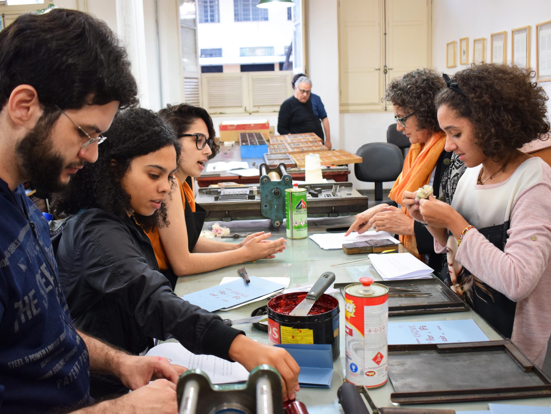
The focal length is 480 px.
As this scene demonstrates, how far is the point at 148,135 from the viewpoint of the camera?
1.63 metres

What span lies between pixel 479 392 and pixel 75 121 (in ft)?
3.57

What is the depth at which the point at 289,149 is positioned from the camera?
5225 millimetres

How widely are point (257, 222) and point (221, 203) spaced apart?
285 millimetres

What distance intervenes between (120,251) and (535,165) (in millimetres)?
1369

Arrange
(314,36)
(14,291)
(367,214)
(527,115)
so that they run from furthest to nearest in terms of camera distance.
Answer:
(314,36) → (367,214) → (527,115) → (14,291)

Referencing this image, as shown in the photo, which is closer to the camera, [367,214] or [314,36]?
[367,214]

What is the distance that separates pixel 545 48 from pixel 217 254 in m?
4.40

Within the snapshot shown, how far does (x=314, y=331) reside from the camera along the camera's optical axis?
1180 millimetres

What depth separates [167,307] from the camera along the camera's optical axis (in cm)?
129

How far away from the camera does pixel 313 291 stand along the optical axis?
127cm

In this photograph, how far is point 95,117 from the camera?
41.5 inches

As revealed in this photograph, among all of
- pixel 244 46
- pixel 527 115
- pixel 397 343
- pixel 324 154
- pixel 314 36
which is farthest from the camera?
pixel 244 46

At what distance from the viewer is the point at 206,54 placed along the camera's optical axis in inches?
353

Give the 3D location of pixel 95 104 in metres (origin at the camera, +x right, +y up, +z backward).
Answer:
(-0.40, 0.23, -1.05)

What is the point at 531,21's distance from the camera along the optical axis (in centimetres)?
510

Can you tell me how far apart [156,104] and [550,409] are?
621 centimetres

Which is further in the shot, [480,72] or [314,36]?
[314,36]

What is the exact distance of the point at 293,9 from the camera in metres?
8.05

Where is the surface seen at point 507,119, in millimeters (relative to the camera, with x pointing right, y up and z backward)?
(781, 296, -1627)

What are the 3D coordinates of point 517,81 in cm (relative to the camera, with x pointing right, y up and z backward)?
(84, 43, -167)

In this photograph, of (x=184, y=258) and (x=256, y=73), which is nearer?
(x=184, y=258)

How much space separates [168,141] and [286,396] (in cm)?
100
